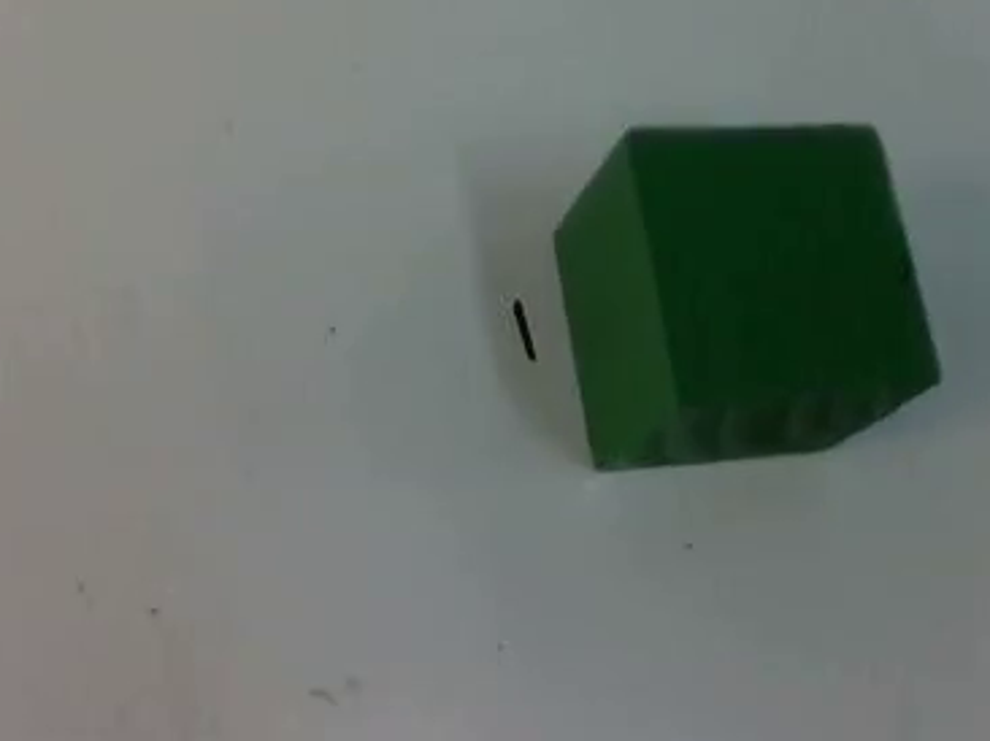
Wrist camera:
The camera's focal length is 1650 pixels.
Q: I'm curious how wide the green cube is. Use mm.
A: about 66mm
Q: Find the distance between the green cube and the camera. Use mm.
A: about 275mm
